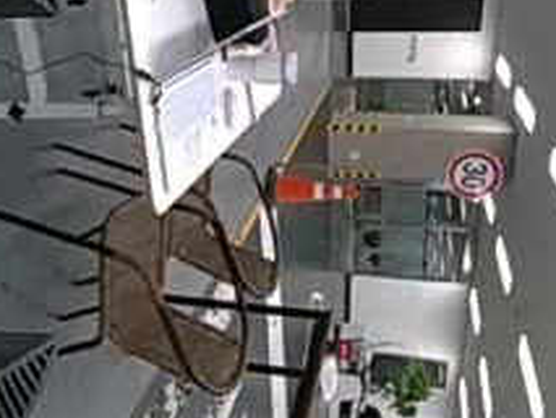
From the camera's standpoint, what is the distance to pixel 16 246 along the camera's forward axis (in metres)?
1.83

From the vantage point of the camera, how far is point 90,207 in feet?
7.35

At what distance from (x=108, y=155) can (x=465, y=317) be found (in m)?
9.03

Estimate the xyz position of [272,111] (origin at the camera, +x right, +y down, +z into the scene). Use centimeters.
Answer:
(-5.3, -93.8, 534.5)

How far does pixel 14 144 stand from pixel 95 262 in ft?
2.24

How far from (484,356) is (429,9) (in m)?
5.83

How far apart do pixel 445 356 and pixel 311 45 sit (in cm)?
612.9

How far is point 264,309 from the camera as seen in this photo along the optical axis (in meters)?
2.37

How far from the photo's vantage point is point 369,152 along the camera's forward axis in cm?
848.5

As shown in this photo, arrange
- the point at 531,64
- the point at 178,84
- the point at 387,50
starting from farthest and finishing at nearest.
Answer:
the point at 387,50, the point at 531,64, the point at 178,84

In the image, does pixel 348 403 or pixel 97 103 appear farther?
pixel 348 403

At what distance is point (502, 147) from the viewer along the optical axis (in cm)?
806.5

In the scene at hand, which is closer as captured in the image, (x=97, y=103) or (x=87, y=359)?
(x=97, y=103)

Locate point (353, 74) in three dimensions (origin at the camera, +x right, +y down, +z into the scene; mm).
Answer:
(1389, -2490, 10325)

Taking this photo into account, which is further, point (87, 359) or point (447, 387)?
point (447, 387)

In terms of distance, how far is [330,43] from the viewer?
341.07 inches

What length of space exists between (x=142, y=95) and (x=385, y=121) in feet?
25.17

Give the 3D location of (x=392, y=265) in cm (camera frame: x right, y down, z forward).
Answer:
(214.0, 103.8, 1070.1)

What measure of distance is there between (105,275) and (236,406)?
10.762ft

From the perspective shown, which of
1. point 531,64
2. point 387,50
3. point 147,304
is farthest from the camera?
point 387,50

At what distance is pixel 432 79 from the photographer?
10.02 meters

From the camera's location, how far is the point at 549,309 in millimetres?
5923

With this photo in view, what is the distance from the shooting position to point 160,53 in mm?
1161
